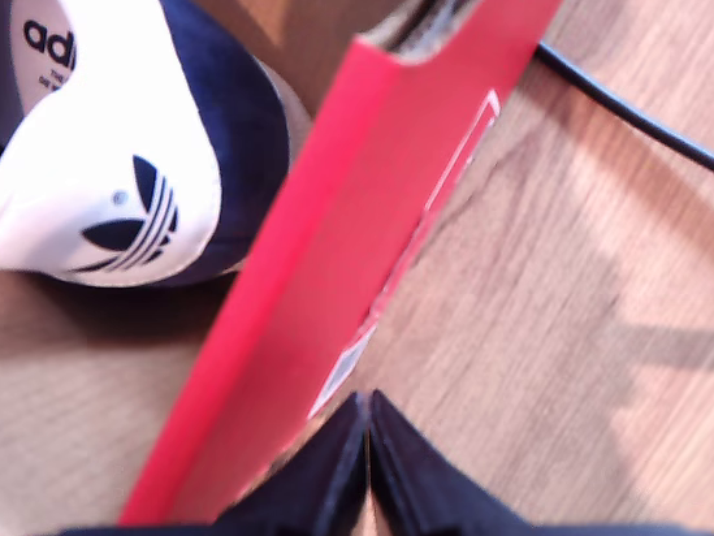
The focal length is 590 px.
How much is the distance from the surface at (624, 59) to the surface at (615, 471) (centimetres)? Tell me briefly.
Around 11 cm, point to point.
Estimate depth: the surface at (523, 429). Use centimetres. Tell me briefly.
17 cm or so.
In the actual world, the surface at (501, 355) is how far from the surface at (523, 429) (centimetres)? Tell me briefly.
Around 2 cm, point to point.
